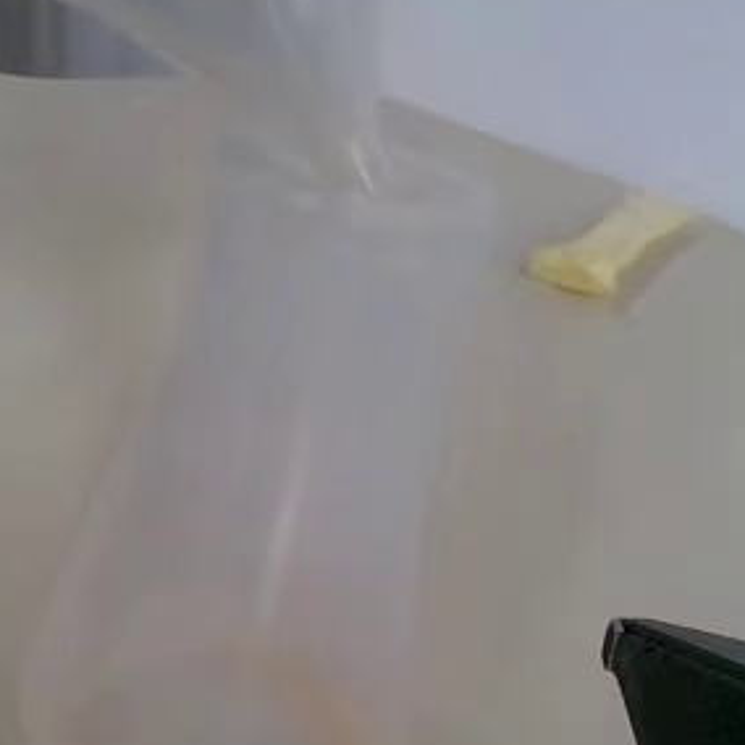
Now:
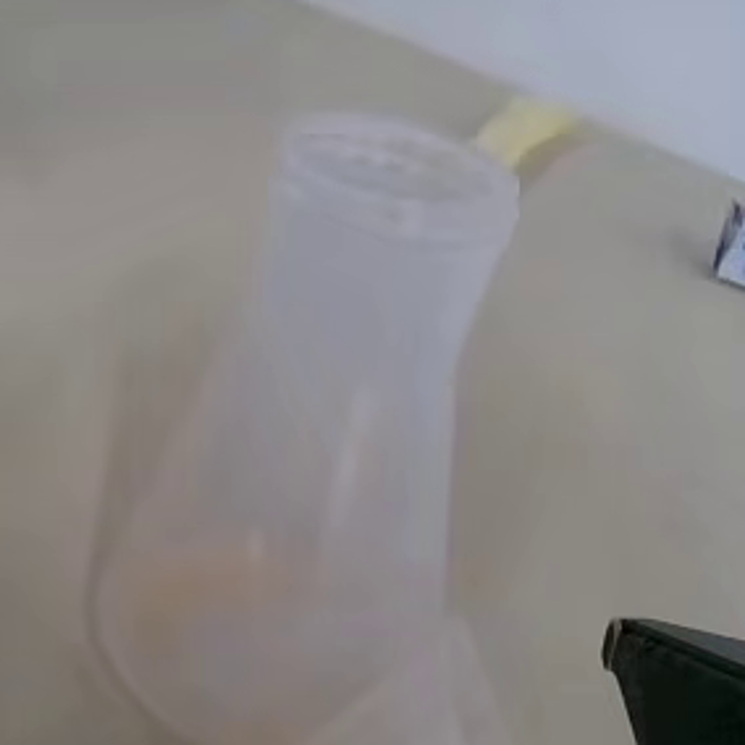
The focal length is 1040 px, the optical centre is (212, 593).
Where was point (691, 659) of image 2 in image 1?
on the gripper
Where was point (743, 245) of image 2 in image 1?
out of view
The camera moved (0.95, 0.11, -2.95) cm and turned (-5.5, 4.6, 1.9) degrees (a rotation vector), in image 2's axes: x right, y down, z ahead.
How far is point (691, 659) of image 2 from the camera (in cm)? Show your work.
Same point in image 1: it moves with the camera, so can't triangulate
Depth by eye: about 8.8 cm
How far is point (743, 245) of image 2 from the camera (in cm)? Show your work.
Same point in image 1: out of view, so can't triangulate
Depth by eye: about 57.9 cm
